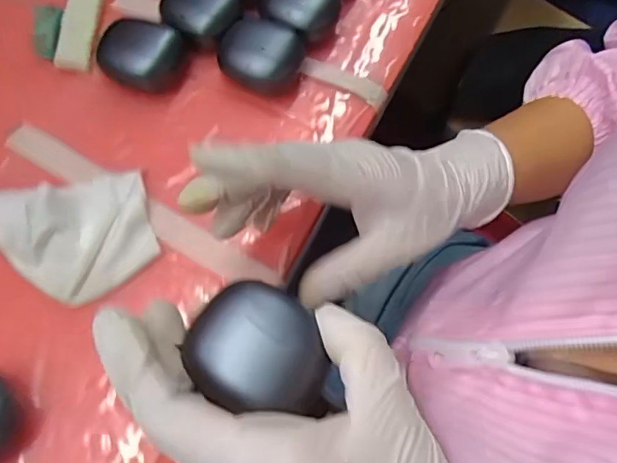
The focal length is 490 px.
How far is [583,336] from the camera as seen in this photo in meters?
0.173

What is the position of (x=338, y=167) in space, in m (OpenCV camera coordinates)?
(0.014, -0.030, 0.224)

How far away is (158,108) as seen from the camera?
338 millimetres

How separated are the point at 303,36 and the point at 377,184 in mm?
171

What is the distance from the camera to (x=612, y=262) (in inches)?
7.25

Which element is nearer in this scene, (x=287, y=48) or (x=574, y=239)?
(x=574, y=239)

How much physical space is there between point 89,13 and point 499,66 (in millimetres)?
437

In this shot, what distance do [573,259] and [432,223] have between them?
7.5cm

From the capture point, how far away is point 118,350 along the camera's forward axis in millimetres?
170

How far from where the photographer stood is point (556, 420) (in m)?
0.170

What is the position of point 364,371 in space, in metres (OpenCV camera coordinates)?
(0.020, 0.050, 0.173)

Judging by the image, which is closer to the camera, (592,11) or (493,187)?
(493,187)

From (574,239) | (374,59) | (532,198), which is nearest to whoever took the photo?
(574,239)

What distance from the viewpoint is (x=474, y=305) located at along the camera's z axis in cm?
22.2

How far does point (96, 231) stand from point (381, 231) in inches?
7.01

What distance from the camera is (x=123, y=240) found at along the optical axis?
29.3 centimetres

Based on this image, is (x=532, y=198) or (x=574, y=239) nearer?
(x=574, y=239)

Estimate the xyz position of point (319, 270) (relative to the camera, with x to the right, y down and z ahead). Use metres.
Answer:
(0.005, 0.019, 0.245)

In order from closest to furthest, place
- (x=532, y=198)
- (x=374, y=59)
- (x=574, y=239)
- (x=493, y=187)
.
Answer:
(x=574, y=239) → (x=493, y=187) → (x=532, y=198) → (x=374, y=59)

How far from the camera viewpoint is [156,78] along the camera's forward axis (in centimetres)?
33.4

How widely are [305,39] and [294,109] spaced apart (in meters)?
0.053

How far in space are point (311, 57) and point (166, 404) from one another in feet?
0.911

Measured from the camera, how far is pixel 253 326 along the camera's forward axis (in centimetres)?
18.8
